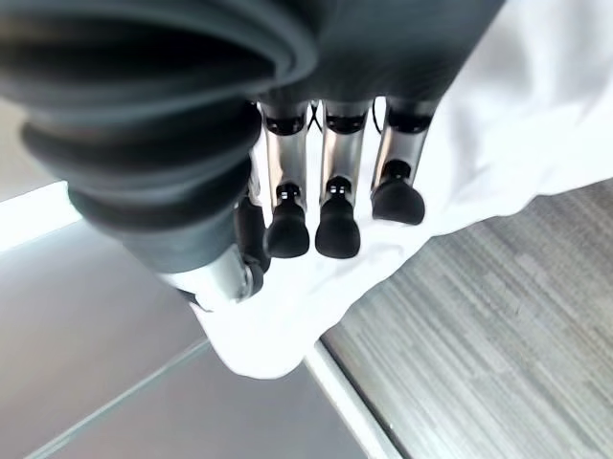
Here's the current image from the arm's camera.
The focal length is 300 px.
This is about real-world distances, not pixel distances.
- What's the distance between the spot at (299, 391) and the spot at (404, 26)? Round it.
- 99 centimetres
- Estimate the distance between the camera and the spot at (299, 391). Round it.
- 92 centimetres
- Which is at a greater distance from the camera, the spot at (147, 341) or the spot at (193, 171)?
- The spot at (147, 341)
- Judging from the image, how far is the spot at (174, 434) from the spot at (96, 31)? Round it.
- 94 centimetres
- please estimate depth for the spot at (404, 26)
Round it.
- 7 centimetres
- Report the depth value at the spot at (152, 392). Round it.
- 79 centimetres
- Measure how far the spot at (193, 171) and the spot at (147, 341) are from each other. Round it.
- 90 centimetres
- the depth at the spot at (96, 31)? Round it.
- 4 centimetres
